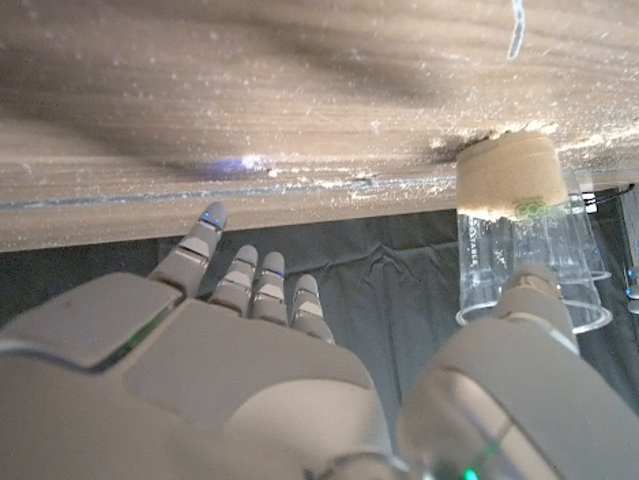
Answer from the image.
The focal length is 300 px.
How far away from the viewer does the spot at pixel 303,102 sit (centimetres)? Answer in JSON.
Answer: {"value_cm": 13.4}
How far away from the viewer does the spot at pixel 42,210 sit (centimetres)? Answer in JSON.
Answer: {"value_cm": 23.5}
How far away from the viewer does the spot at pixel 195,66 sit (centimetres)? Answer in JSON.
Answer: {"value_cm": 9.9}
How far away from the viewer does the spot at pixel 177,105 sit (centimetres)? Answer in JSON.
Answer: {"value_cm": 12.1}
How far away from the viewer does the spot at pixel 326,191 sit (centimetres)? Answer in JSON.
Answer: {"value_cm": 31.7}
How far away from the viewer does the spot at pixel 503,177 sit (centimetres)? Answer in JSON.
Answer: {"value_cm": 20.9}
